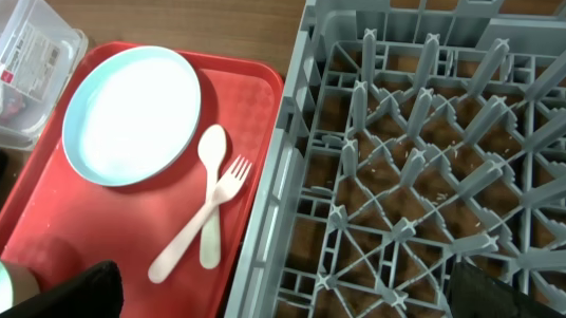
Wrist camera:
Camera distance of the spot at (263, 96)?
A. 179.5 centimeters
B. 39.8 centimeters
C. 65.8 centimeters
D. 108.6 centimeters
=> B
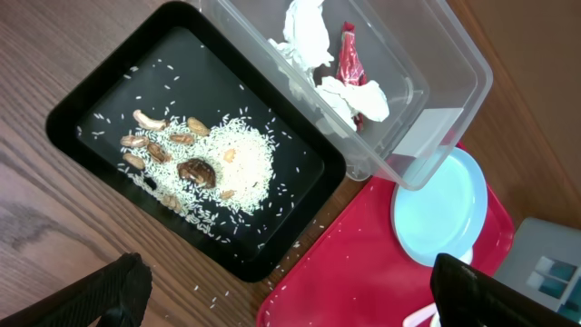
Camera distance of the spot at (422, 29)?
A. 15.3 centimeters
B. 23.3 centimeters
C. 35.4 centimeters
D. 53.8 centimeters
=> C
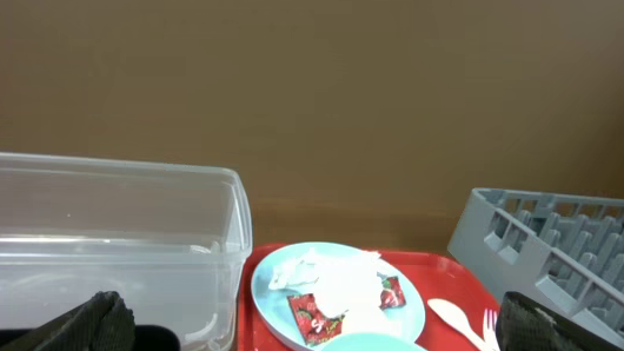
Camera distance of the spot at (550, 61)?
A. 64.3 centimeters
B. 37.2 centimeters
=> A
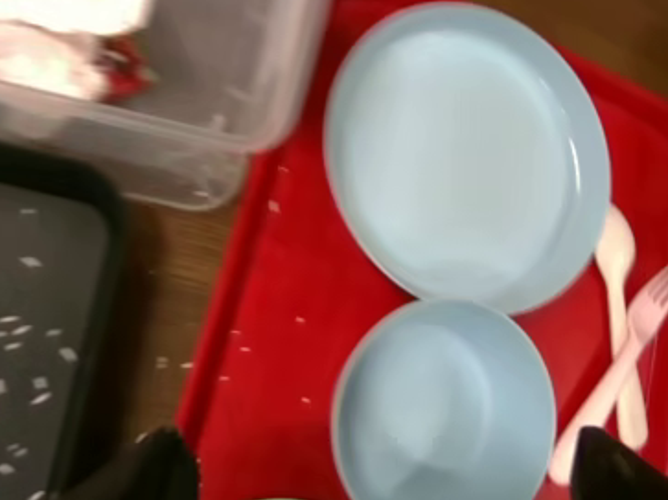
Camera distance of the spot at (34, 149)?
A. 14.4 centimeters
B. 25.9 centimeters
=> B
